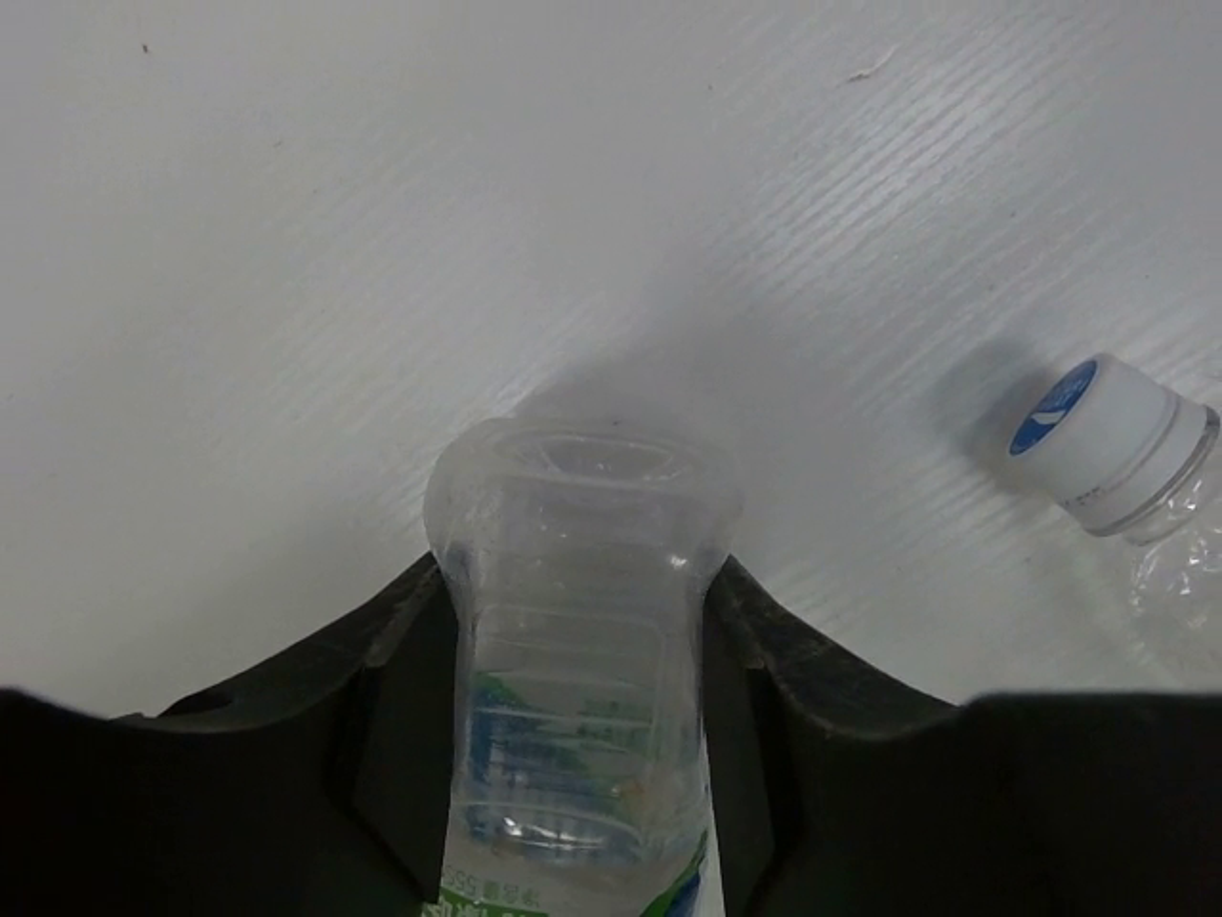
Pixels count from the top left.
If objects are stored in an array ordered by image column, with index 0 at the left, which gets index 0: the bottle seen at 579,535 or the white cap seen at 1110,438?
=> The bottle.
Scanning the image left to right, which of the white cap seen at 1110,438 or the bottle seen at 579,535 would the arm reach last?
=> The white cap.
